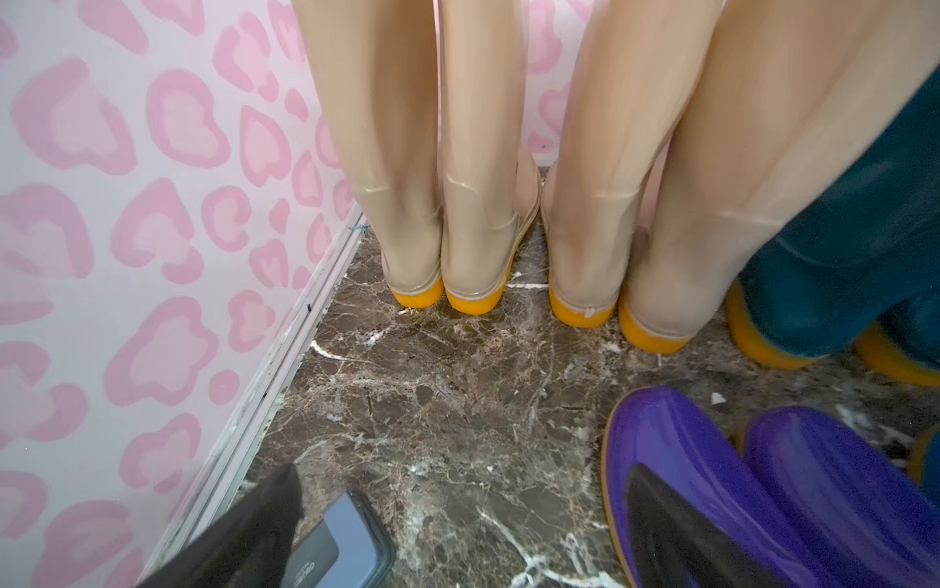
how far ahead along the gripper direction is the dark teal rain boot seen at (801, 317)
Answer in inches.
5.3 in
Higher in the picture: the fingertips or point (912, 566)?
The fingertips
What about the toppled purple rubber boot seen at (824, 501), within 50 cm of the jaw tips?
Yes
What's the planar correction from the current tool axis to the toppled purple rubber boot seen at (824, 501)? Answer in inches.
Right by 8.0 in, down by 3.6 in
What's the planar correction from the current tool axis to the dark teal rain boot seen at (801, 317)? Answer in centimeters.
Right by 23.9 cm, down by 3.0 cm
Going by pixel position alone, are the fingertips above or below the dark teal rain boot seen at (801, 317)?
Below
